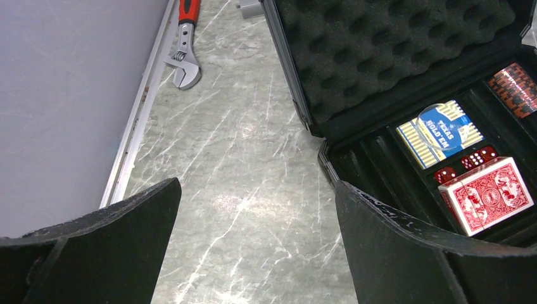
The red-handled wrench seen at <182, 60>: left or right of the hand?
left
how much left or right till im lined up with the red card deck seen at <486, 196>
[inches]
10.7 inches right
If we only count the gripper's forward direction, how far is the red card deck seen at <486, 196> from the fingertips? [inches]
3.5 inches
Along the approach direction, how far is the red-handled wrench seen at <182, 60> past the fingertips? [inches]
12.9 inches
